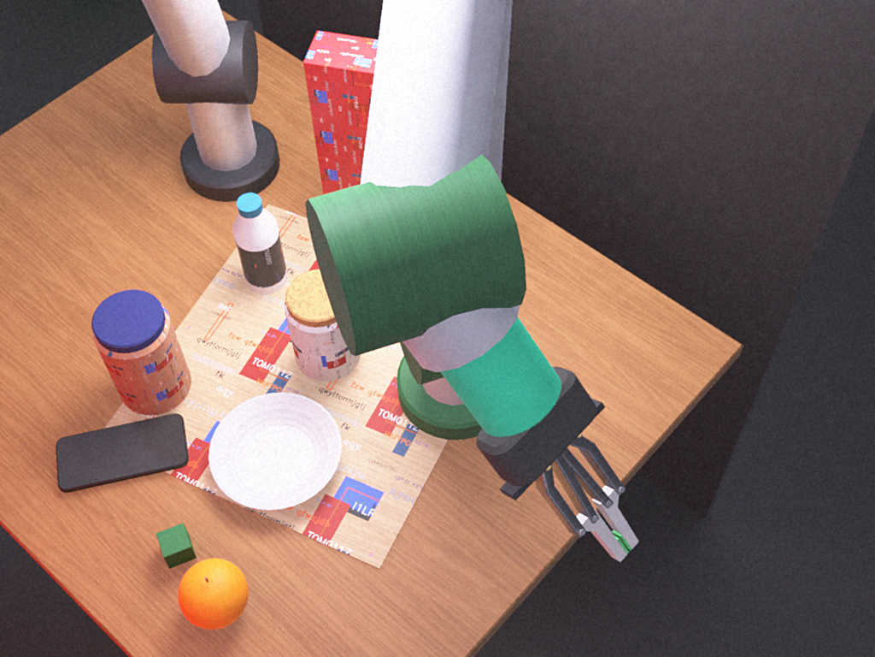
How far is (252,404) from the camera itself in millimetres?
1352

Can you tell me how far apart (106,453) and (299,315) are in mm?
288

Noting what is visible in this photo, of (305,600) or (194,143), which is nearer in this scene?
(305,600)

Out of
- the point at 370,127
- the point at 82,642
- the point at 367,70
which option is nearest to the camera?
the point at 370,127

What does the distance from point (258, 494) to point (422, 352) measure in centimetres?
60.8

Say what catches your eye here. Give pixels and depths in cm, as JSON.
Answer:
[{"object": "jar", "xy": [316, 330], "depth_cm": 130.1}]

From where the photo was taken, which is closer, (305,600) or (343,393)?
(305,600)

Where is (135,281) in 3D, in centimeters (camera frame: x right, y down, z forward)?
(-40.0, -6.2, 149.2)

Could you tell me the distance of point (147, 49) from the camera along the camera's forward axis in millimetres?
1750

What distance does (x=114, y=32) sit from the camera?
277.9 cm

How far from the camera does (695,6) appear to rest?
1.261 m

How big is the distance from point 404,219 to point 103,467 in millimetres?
763

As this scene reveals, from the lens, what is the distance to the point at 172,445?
4.390ft

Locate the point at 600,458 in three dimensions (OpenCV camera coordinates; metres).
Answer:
(0.123, 0.097, 0.848)

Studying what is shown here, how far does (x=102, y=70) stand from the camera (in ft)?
5.658

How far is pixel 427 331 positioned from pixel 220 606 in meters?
0.569

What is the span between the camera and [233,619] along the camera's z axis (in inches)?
46.98

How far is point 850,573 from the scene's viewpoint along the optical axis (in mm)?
1947
